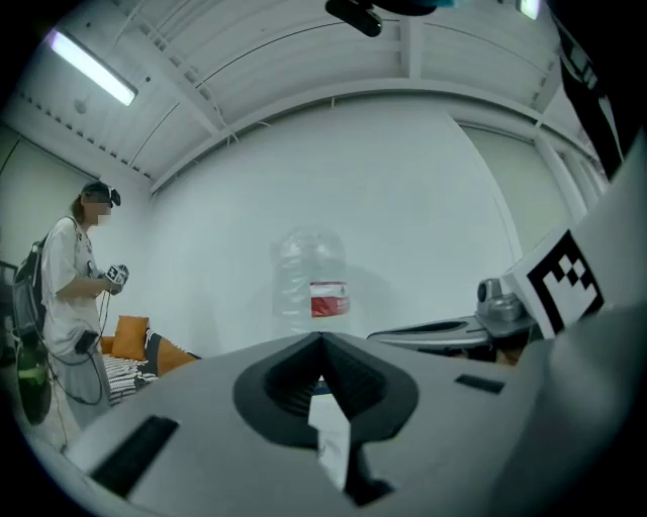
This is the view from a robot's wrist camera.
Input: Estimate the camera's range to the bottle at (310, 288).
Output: about 41.7 cm
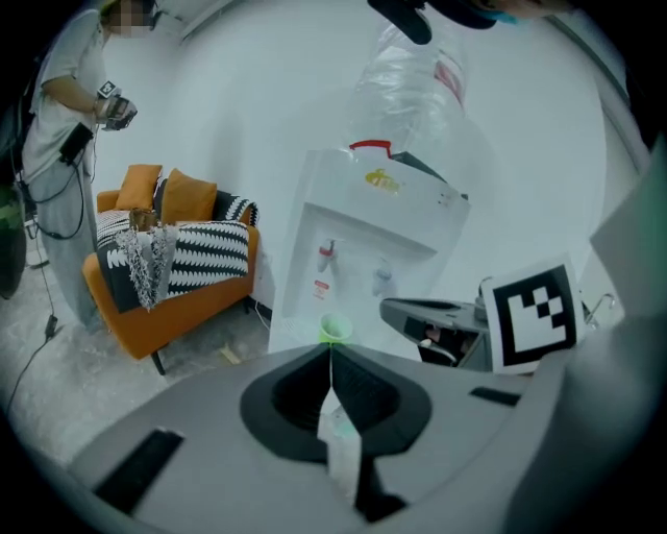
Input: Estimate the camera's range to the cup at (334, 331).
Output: about 34.4 cm
